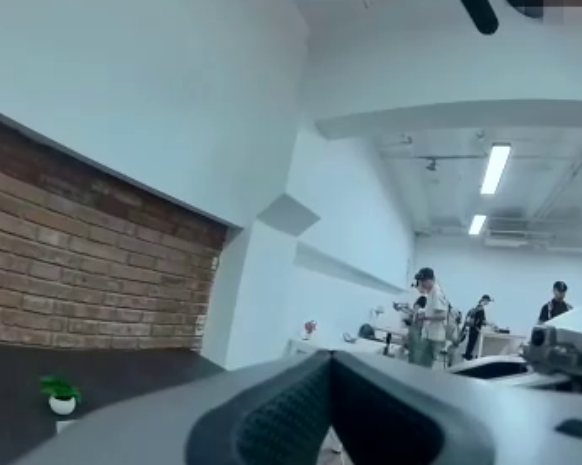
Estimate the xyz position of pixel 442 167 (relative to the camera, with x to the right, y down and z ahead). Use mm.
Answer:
(2088, -906, 3089)

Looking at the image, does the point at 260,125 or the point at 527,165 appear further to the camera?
the point at 527,165

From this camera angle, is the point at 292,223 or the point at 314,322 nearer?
the point at 292,223

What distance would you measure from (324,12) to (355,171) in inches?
57.41

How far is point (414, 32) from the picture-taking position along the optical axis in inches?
47.68

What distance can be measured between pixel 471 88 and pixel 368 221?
197.4cm

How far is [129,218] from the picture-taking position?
0.971m

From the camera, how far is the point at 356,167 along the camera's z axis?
2.518 metres

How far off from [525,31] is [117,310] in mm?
2458

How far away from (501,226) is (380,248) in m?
3.189

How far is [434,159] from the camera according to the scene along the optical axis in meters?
2.793

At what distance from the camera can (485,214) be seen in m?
3.690

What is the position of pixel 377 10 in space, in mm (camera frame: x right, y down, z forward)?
(585, -1631, 1429)

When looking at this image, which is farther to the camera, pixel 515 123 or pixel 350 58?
pixel 350 58

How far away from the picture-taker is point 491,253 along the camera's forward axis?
4311 mm

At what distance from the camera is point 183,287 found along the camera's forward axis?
119.3 centimetres

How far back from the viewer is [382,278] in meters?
3.349

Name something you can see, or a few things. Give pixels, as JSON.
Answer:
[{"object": "plant", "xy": [59, 395]}]
